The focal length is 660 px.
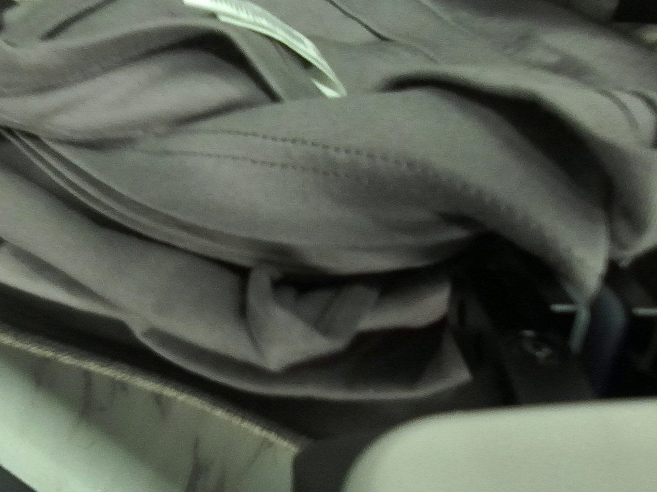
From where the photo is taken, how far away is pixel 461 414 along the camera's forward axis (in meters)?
0.08

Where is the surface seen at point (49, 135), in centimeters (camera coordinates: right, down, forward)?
(-7.6, -3.0, 17.3)

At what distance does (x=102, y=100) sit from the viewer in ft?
0.53

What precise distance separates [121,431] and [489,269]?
0.33 m

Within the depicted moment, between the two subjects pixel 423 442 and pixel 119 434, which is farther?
pixel 119 434

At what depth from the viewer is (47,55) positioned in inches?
6.21

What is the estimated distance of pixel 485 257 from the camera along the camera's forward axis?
0.474 ft

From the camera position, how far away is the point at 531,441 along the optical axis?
7.5cm

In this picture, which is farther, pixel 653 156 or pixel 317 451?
pixel 653 156

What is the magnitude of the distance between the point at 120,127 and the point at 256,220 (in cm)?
4.3

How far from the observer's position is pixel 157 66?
156 mm

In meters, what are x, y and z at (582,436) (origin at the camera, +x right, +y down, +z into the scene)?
(0.028, 0.021, 0.076)

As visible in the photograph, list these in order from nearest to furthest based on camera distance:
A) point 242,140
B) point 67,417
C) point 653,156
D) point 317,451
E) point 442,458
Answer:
1. point 442,458
2. point 317,451
3. point 653,156
4. point 242,140
5. point 67,417

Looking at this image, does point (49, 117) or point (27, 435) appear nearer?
point (49, 117)

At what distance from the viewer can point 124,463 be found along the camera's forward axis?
416mm

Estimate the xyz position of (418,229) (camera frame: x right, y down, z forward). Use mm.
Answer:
(19, -3, 145)

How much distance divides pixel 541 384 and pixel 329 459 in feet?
0.11

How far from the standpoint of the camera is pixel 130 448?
41.0 centimetres

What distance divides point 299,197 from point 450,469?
0.289 feet

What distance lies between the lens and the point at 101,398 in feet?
1.33

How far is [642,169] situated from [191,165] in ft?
0.31

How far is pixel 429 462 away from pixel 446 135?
0.267 ft

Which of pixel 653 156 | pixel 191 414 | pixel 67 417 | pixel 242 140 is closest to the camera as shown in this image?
pixel 653 156
